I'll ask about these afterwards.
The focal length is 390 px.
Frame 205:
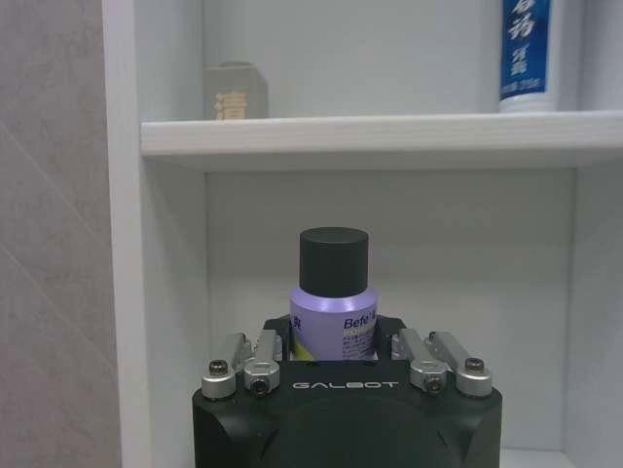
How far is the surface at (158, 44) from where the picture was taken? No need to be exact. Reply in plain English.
Roughly 21 centimetres from the viewpoint.
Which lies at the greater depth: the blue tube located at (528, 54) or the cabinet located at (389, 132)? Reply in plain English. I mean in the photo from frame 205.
The blue tube, it's more distant.
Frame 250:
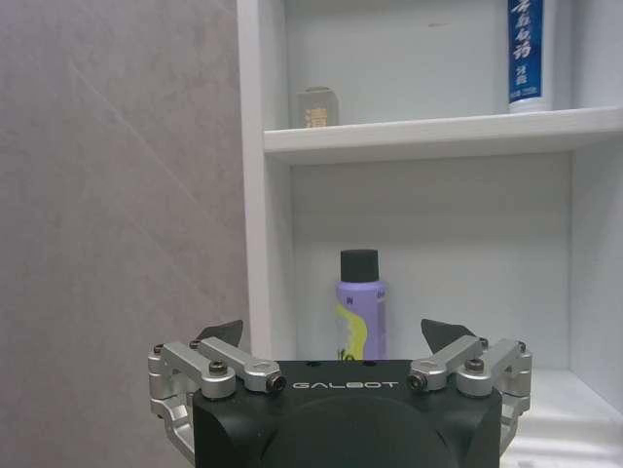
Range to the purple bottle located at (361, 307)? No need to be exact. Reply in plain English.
I'd estimate 33 centimetres.
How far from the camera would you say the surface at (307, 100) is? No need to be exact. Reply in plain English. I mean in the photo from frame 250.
33 centimetres.
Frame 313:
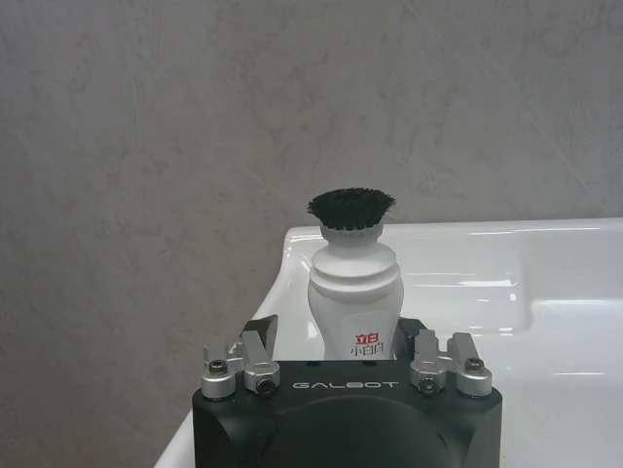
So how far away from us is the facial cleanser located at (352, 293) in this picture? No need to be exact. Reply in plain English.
It's 15 centimetres away.
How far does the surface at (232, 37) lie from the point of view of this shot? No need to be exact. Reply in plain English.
I'd estimate 34 centimetres.
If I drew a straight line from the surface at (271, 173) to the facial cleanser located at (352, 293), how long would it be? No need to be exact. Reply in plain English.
About 25 centimetres apart.
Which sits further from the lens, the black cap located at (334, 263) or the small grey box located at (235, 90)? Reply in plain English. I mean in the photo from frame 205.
The small grey box is farther.
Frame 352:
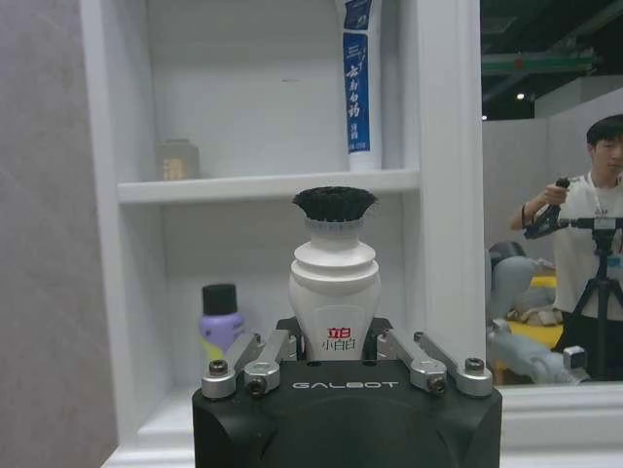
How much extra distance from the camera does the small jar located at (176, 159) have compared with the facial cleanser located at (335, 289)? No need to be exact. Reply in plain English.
The small jar located at (176, 159) sits 18 centimetres further back.
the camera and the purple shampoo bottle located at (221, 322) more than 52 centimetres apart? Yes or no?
No
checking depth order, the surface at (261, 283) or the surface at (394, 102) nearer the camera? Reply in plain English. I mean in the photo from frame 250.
Should be the surface at (261, 283).
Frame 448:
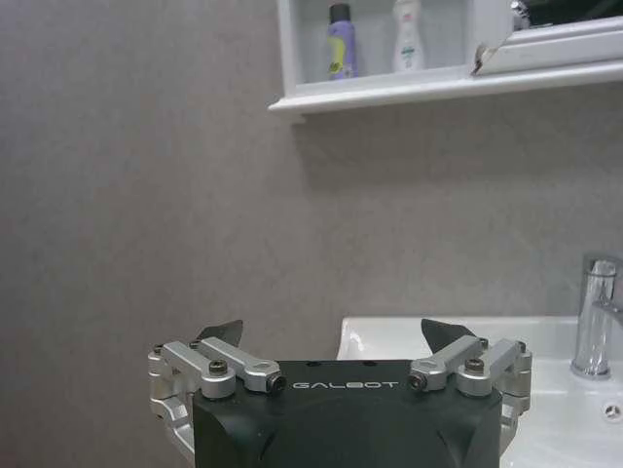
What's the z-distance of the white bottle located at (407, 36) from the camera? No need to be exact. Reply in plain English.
Looks like 58 centimetres.
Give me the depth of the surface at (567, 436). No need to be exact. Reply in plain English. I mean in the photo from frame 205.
27 centimetres from the camera.
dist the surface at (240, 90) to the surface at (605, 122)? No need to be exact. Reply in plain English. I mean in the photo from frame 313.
About 31 centimetres, straight-line.
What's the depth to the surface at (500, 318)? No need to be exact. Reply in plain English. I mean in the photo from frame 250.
Roughly 37 centimetres.
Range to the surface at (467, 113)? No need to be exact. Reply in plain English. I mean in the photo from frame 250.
35 centimetres or so.
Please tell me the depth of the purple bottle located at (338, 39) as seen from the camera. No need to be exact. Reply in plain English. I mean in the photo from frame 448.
It's roughly 59 centimetres from the lens.
